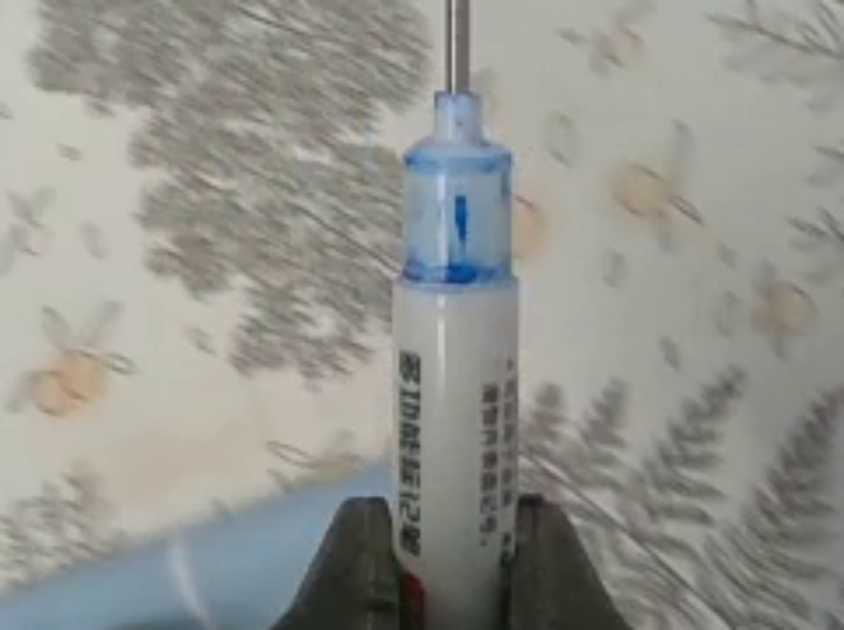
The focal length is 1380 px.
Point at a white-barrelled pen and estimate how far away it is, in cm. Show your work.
Pixel: (457, 281)
Edges: (393, 516), (509, 516)
Apparent span = 509 - 393 = 116 px
True span: about 1.1 cm
Depth = focal length * true span / apparent span = 1380 * 1.1 / 116 = 13.1 cm
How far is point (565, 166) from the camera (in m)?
0.249
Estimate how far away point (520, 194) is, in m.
0.252
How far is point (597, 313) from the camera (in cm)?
24.6
